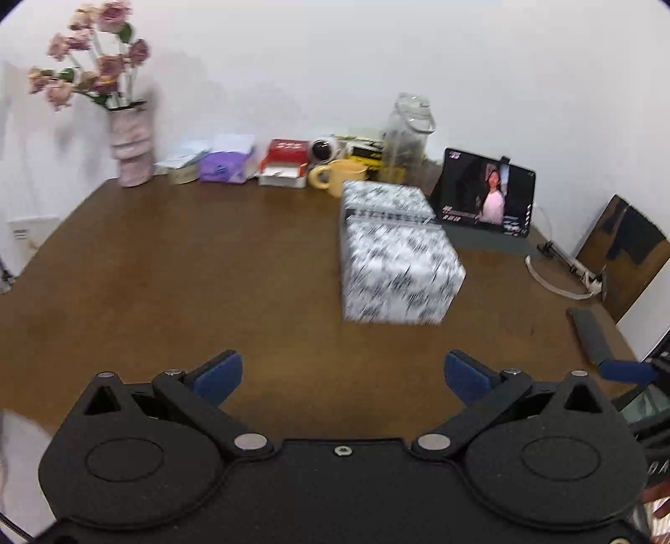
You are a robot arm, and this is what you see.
### What distance is the point at [193, 420] from the camera at?
0.065 m

### camera distance: the point at [293, 16] less than the point at [559, 176]? Return a boolean.
true

### I want to know how far the point at [510, 395] is from the camera.
0.077 m

### Depth-wise, how much farther is the point at [329, 37] than the point at [564, 393]?
0.561 m

